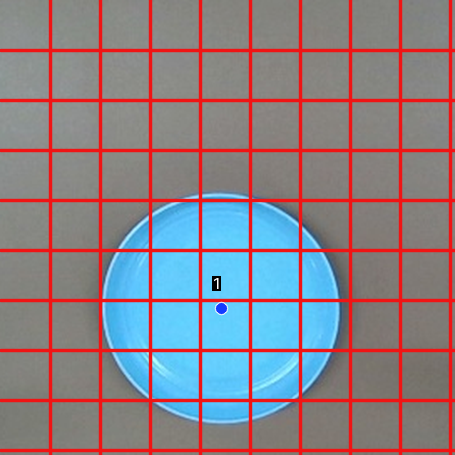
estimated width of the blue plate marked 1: 202 mm
